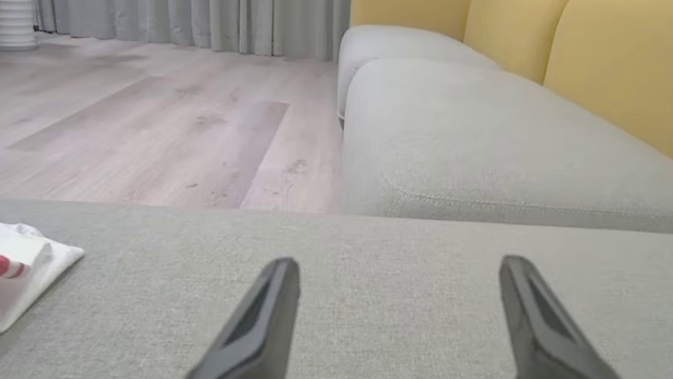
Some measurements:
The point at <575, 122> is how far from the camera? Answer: ~0.94 metres
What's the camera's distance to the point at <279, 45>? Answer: ~3.75 metres
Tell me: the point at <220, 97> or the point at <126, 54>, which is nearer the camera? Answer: the point at <220, 97>
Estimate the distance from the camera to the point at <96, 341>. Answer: ~0.27 metres
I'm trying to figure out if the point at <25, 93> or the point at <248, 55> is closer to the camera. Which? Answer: the point at <25, 93>
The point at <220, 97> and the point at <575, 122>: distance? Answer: ~1.83 metres
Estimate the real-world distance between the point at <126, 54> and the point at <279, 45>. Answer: ~1.00 metres
